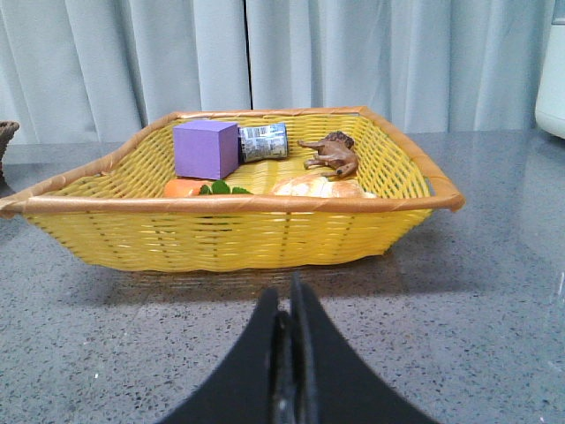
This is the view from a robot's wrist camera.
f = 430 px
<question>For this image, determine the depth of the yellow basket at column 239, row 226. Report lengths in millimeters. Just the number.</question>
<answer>271</answer>
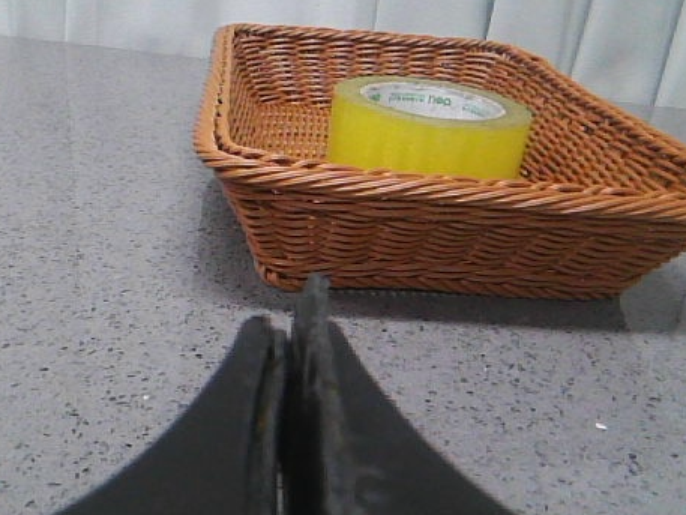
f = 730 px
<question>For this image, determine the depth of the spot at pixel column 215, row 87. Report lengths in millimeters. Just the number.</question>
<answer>370</answer>
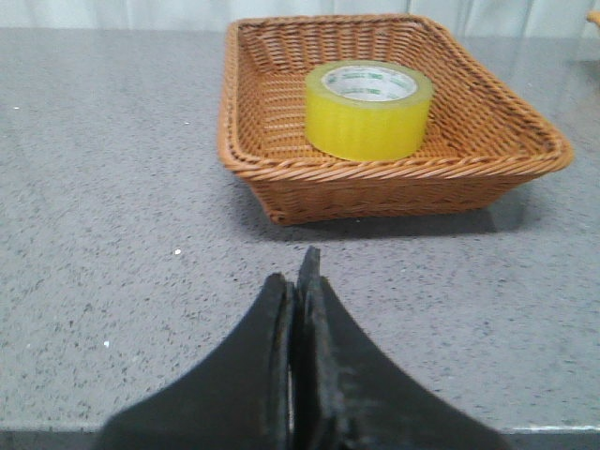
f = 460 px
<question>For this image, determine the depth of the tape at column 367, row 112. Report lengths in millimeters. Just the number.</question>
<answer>361</answer>
